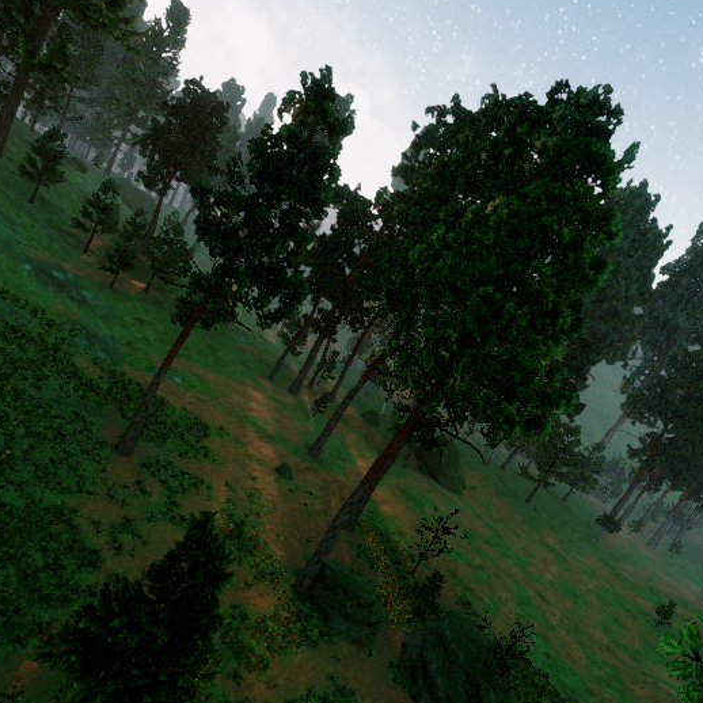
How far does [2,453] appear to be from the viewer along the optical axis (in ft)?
65.8

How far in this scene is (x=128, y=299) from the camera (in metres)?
45.1

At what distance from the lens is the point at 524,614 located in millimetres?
37503

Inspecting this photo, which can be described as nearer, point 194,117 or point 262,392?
point 262,392

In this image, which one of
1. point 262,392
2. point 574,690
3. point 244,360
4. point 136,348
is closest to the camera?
point 574,690

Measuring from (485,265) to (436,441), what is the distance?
38.5 ft

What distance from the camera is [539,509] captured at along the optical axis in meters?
66.7

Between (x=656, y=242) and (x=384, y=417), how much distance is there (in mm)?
57009

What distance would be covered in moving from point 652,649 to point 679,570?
4085 cm

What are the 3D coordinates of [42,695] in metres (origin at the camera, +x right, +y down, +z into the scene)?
(-10.31, 11.48, 14.14)

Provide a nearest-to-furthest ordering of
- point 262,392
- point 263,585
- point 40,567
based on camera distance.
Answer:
point 40,567
point 263,585
point 262,392

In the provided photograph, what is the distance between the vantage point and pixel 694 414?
64108 millimetres

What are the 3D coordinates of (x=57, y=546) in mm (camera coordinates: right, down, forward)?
(-12991, 8604, 18780)

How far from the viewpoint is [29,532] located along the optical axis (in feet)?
60.5

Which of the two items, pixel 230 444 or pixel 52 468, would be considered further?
pixel 230 444

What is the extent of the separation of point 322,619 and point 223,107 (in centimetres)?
6337

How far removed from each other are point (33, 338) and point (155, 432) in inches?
405

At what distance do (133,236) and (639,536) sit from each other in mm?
94629

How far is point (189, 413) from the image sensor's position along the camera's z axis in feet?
118

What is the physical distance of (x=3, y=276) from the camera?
3199 cm

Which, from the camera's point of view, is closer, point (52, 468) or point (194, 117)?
point (52, 468)

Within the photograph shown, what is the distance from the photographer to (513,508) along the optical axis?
207ft

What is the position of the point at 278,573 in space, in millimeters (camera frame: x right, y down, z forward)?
(-4441, 13486, 26178)
